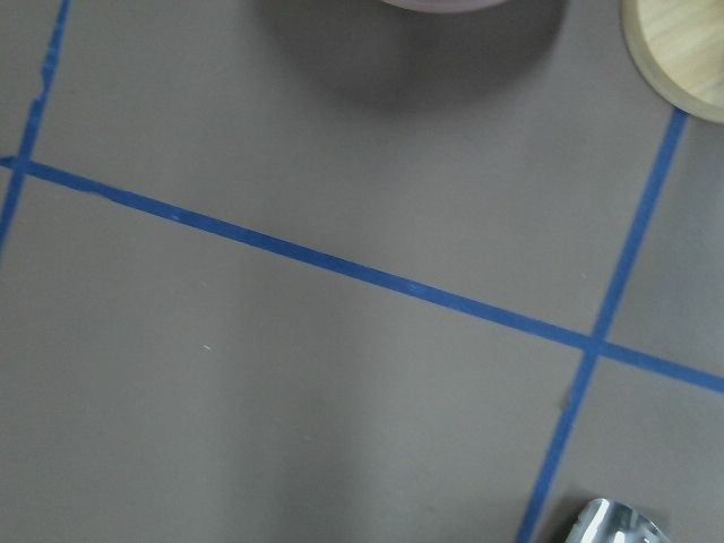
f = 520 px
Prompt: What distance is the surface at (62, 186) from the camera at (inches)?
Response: approx. 13.8 inches

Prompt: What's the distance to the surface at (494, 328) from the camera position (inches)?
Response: approx. 13.3 inches

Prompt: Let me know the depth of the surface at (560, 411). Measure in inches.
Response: approx. 13.4 inches

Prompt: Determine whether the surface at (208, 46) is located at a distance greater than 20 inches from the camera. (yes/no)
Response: no

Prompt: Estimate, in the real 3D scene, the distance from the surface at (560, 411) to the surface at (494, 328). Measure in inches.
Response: approx. 2.7 inches

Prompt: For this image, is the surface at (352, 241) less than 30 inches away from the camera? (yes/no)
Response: yes

